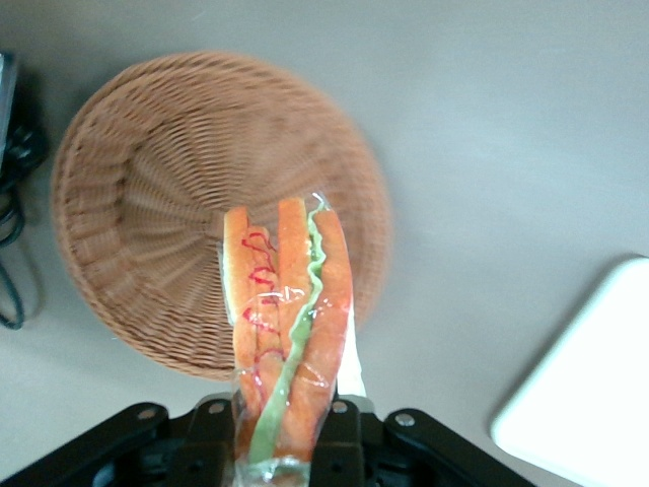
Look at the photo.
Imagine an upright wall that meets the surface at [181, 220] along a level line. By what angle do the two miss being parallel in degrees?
86

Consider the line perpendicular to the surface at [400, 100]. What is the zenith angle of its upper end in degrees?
0

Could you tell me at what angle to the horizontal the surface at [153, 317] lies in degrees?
56

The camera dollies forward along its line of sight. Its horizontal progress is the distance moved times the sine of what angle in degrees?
18

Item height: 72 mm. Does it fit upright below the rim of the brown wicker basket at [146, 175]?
nope

